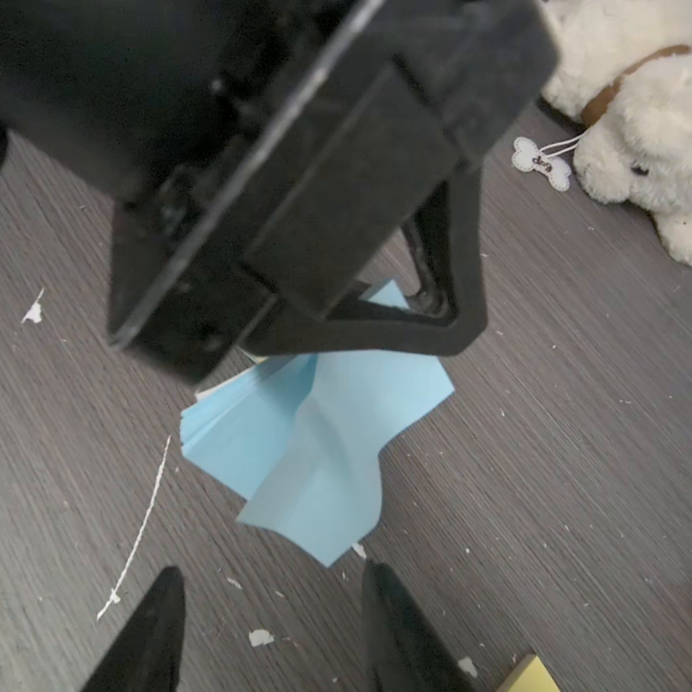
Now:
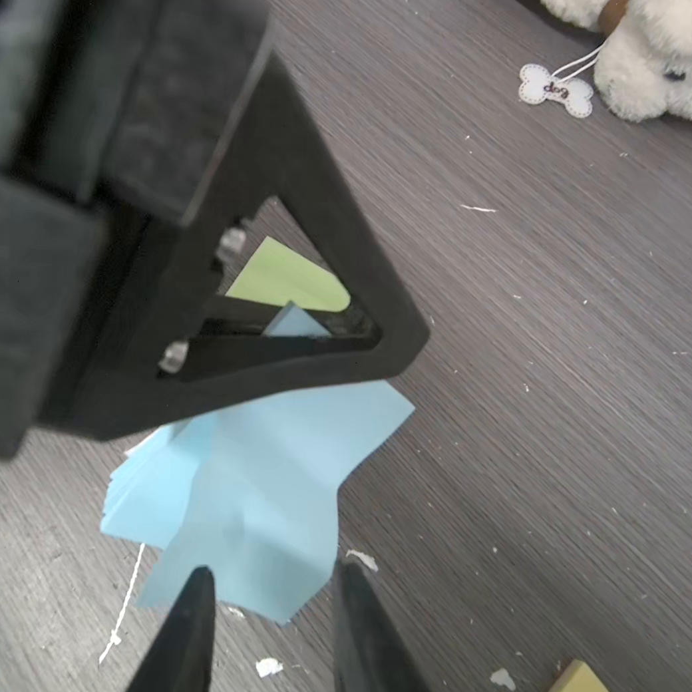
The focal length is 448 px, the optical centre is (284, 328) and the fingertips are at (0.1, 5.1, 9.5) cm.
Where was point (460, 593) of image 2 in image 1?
[435, 585]
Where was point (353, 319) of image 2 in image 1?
[425, 302]
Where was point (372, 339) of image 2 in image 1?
[445, 318]
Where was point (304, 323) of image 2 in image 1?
[395, 297]
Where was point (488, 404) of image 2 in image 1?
[470, 422]
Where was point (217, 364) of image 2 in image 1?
[337, 313]
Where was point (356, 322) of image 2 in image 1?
[427, 305]
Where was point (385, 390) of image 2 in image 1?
[431, 375]
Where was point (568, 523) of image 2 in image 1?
[529, 534]
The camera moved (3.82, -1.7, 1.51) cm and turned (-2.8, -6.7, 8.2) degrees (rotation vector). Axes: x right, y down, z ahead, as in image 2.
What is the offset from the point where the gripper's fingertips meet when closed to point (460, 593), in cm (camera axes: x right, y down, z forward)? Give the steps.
Same point in image 1: (435, 585)
Lens distortion: small
With the camera's turn undone = (435, 585) rotated by (2.8, 6.7, -8.2) degrees = (526, 541)
Disparity in x = 526 - 460 = 66 px
Pixels from centre = 526 - 284 = 242 px
Depth = (focal length * move right - pixels from centre * move ahead) / disparity = (448 * 3.82 - 242 * 1.51) / 66 = (1711.36 - 365.42) / 66 = 1345.94 / 66 = 20.4 cm
Right of the camera ≈ 8.0 cm
Down from the camera ≈ 11.3 cm
From the fingertips = (right, down, depth) - fingertips = (8.0, 11.3, 20.4) - (0.1, 5.1, 9.5) = (7.9, 6.2, 10.9) cm
Would the fingertips close on that exact spot? no
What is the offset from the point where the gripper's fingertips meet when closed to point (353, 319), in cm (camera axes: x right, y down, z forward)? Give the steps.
Same point in image 1: (425, 302)
Lens distortion: small
With the camera's turn undone = (425, 302) rotated by (2.8, 6.7, -8.2) degrees = (479, 254)
Disparity in x = 479 - 353 = 126 px
Pixels from centre = 479 - 284 = 195 px
Depth = (focal length * move right - pixels from centre * move ahead) / disparity = (448 * 3.82 - 195 * 1.51) / 126 = (1711.36 - 294.45) / 126 = 1416.91 / 126 = 11.2 cm
Right of the camera = (x - centre x) * depth / focal length = (353 - 284) * 11.2 / 448 = 1.7 cm
Down from the camera = (y - centre y) * depth / focal length = (319 - 328) * 11.2 / 448 = -0.2 cm
From the fingertips = (right, down, depth) - fingertips = (1.7, -0.2, 11.2) - (0.1, 5.1, 9.5) = (1.6, -5.3, 1.7) cm
Would the fingertips close on that exact spot? no
